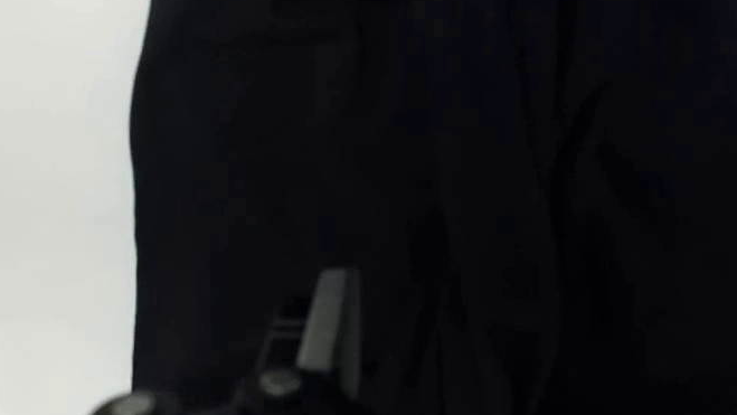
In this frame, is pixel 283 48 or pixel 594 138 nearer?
pixel 594 138

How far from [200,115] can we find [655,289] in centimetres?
16.1

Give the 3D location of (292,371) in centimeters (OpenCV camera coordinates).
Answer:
(-1.1, 2.4, 11.9)

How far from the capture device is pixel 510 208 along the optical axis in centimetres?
24.3

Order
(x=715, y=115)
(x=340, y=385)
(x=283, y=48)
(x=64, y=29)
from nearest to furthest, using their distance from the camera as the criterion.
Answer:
1. (x=340, y=385)
2. (x=715, y=115)
3. (x=283, y=48)
4. (x=64, y=29)

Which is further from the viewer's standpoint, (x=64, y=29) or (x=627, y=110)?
(x=64, y=29)

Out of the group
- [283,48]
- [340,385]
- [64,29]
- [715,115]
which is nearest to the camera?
[340,385]

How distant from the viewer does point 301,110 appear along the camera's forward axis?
27.3 cm

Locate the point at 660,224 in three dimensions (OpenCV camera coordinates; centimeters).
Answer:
(8.4, 0.5, 23.1)

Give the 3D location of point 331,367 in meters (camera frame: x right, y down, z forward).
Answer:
(-0.005, 0.024, 0.125)

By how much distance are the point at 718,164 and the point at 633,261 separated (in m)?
0.038

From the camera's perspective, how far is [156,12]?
10.99 inches

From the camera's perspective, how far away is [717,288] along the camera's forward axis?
23.1 cm

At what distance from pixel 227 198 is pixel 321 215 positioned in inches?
1.44

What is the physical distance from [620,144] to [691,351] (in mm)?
66

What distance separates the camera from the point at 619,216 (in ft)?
0.773

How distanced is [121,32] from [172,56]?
3.3cm

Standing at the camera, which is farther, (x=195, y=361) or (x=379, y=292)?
(x=195, y=361)

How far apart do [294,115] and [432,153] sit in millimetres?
49

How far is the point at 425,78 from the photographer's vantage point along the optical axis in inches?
9.78

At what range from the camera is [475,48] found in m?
0.234

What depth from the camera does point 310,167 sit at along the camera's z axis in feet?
0.918

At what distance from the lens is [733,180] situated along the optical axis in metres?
0.219
